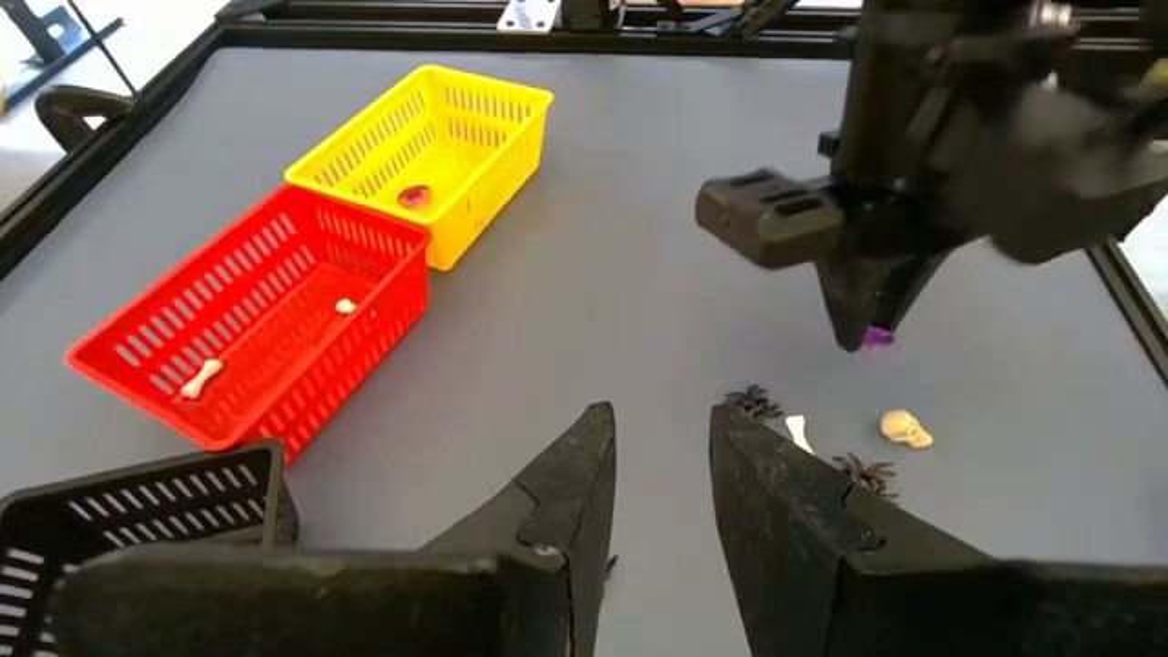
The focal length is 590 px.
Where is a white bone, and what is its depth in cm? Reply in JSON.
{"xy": [212, 365], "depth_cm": 33.6}
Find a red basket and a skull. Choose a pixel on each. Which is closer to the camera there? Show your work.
Red basket: pixel (241, 309), depth ≈ 35.2 cm
Skull: pixel (902, 429), depth ≈ 29.5 cm
Compare the depths: 29.5 < 35.2
Closer: skull
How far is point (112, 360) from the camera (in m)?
0.296
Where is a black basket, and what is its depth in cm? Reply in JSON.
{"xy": [201, 495], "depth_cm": 26.0}
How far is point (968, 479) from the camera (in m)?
0.289
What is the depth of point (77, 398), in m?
0.336
